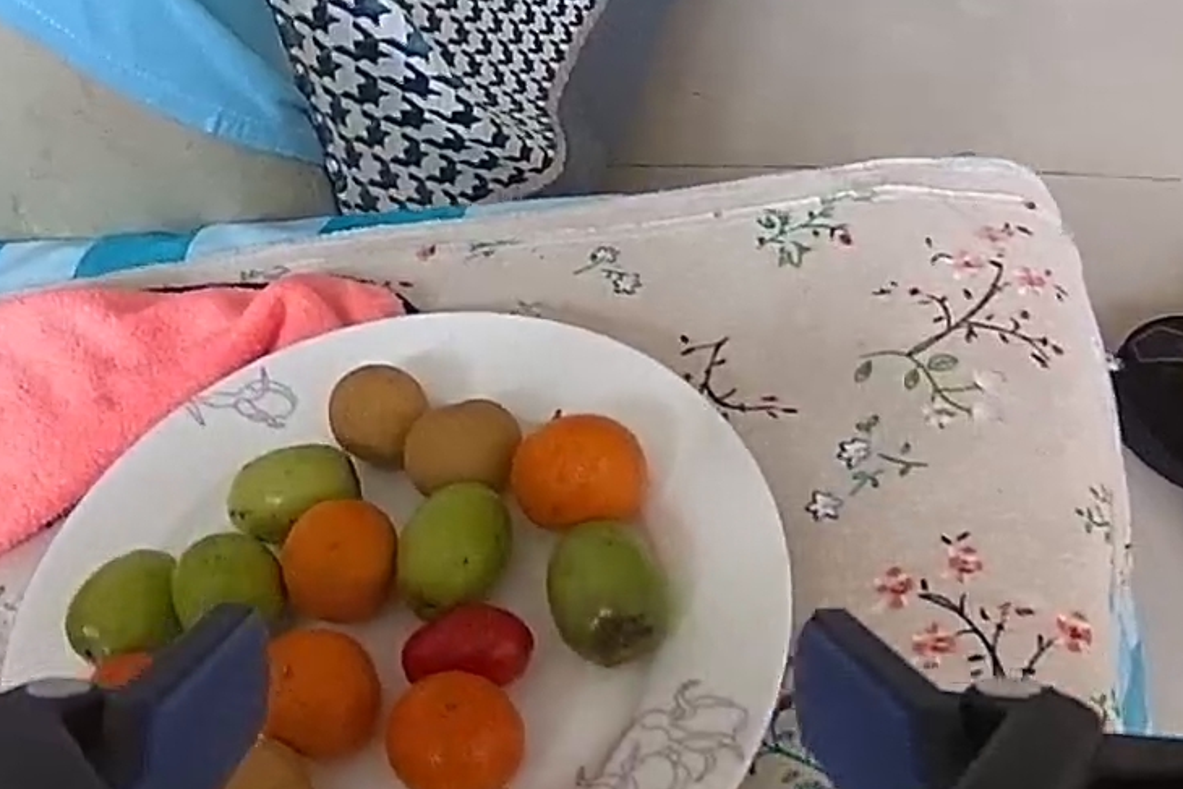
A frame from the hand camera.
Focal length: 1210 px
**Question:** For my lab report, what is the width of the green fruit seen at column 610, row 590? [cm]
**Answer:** 2.7 centimeters

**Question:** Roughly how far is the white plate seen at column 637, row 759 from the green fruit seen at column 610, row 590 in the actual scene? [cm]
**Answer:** 3.8 centimeters

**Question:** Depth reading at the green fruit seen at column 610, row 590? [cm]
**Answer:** 26.3 centimeters

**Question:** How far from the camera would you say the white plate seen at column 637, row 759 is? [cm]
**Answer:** 25.0 centimeters

